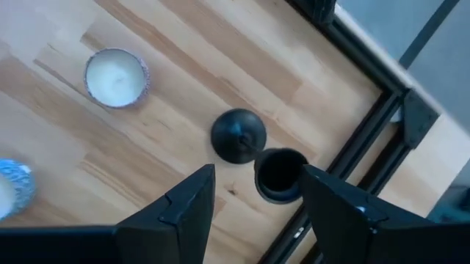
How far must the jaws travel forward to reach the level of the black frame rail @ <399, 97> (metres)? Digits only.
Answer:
0.216
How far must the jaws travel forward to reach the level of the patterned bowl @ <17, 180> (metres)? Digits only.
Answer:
0.105
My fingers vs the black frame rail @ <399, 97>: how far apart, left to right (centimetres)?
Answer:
20.2 to the right
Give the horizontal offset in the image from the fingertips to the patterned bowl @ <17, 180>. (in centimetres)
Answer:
23.2 to the left
